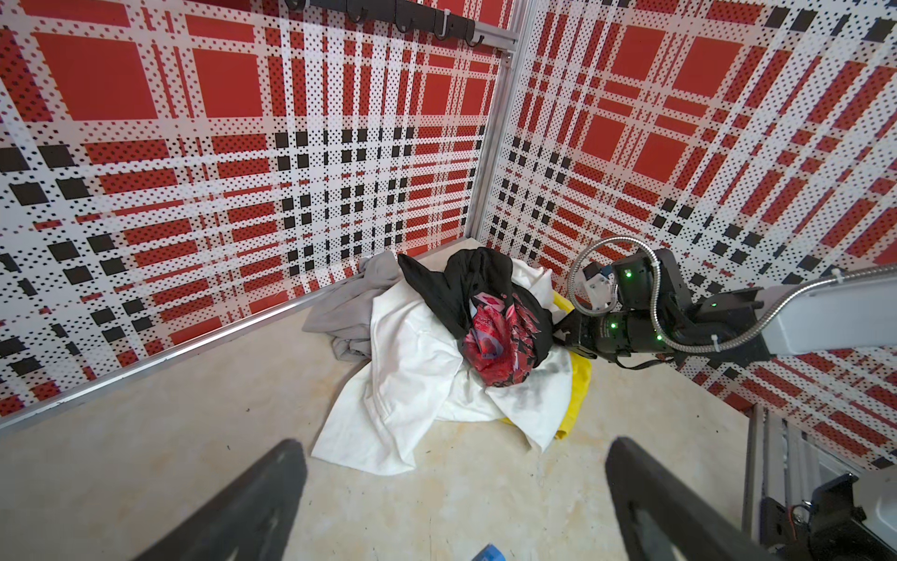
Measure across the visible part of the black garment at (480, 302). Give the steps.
Real size ~ 13.0 cm
Edge pixels: (447, 328), (510, 280)
Size in the image = sqrt((510 - 447)**2 + (328 - 280)**2) = 79 px
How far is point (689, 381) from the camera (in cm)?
63.6
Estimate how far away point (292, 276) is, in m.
0.622
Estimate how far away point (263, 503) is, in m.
0.077
